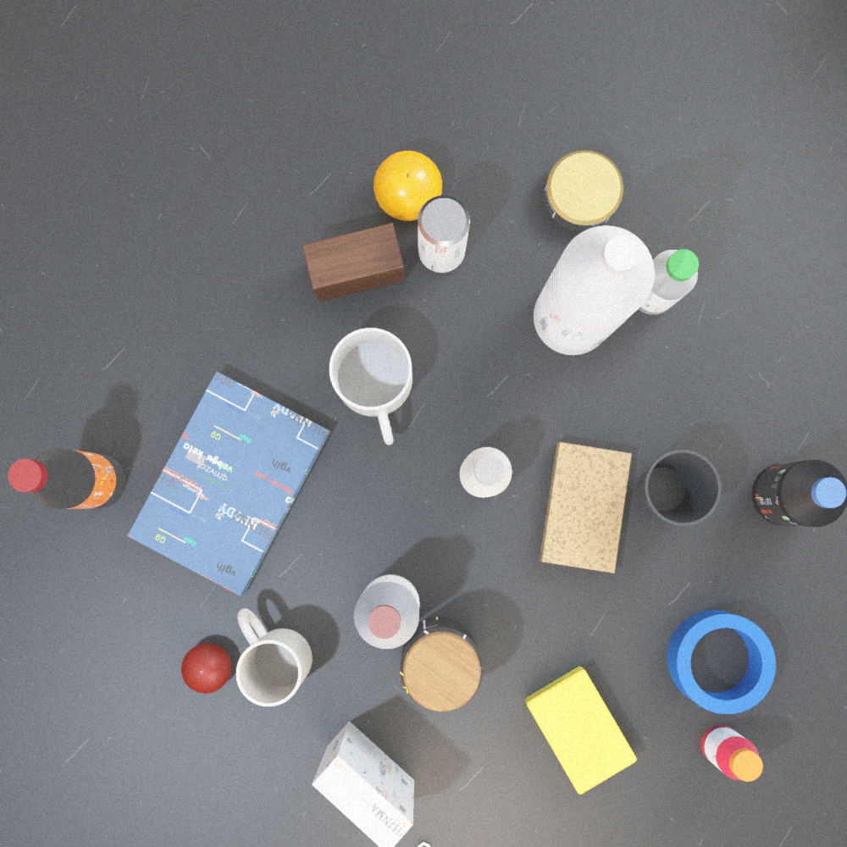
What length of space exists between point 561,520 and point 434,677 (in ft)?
0.763

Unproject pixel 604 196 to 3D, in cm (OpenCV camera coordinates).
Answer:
(20.0, -25.1, 122.2)

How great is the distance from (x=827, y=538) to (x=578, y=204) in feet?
1.519

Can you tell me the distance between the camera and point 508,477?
1.138 m

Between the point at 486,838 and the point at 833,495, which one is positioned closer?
the point at 833,495

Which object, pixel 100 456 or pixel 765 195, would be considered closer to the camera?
pixel 100 456

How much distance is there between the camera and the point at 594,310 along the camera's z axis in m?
1.003

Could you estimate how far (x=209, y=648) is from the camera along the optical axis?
3.871ft

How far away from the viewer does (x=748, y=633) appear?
1173mm

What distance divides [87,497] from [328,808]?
1.402 ft

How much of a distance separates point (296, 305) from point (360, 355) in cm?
9.2

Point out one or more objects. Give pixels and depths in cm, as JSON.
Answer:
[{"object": "box", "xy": [367, 786], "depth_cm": 104.1}]

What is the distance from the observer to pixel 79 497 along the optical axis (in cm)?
109.1

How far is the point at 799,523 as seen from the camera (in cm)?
113.1

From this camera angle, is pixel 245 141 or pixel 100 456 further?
pixel 245 141

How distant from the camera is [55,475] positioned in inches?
40.95

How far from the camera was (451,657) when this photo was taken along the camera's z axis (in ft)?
3.565

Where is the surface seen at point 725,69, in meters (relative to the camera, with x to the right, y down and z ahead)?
(0.347, -0.407, 1.269)
